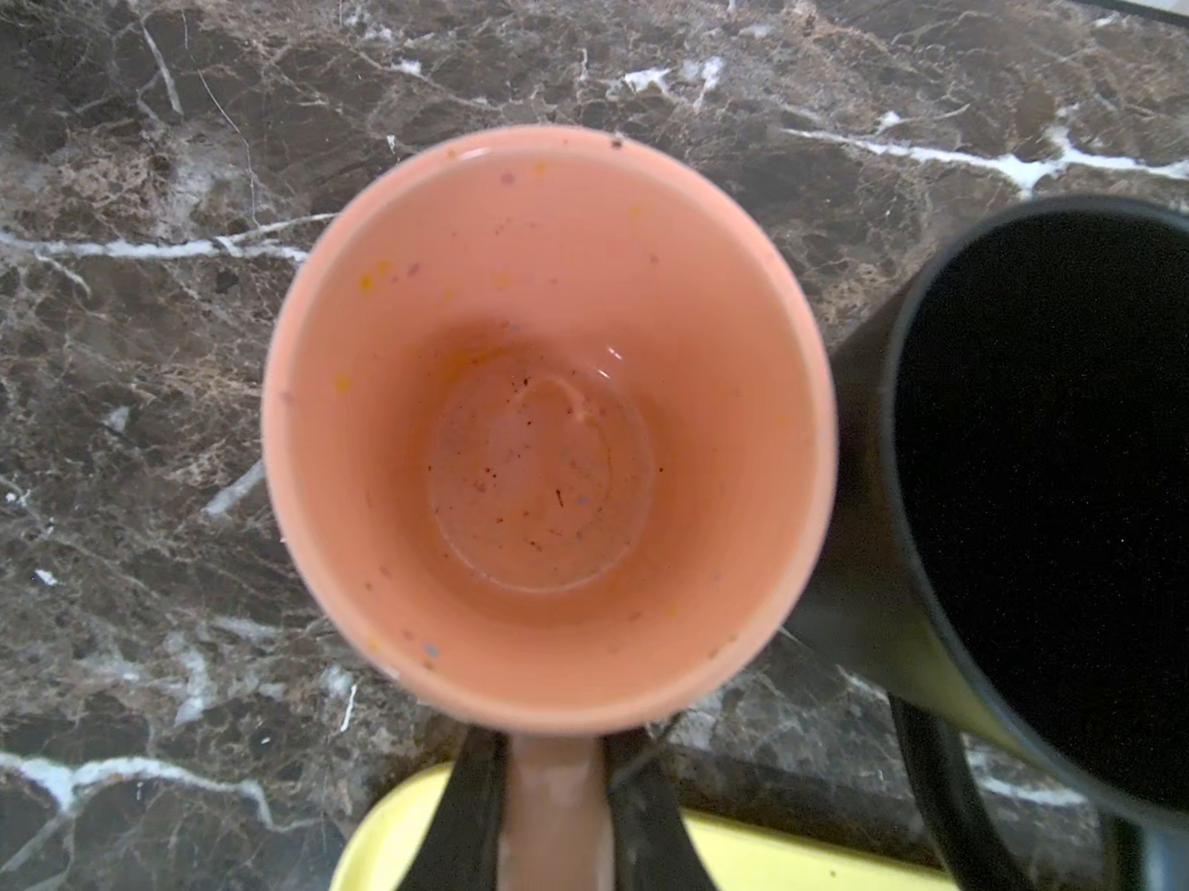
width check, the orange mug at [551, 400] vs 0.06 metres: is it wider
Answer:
Yes.
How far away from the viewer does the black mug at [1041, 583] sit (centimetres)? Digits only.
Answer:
12.5
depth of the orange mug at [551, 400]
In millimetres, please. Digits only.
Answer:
139
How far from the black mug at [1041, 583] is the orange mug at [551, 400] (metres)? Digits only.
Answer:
0.132
